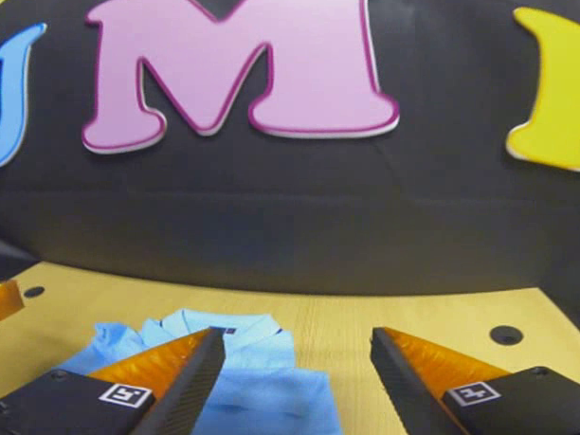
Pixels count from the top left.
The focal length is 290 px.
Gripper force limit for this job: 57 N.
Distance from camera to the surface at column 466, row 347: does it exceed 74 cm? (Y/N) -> N
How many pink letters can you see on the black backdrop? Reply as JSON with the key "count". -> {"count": 1}
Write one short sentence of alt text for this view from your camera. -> A robot gripper hovers over light blue fabric on a wooden surface, with colorful letters on a black backdrop behind.
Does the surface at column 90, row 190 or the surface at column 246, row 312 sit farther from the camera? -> The surface at column 246, row 312 sits farther back.
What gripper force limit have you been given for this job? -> 57 N
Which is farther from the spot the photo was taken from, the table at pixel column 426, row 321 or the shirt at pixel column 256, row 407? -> Farther: the table
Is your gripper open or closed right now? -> It's open
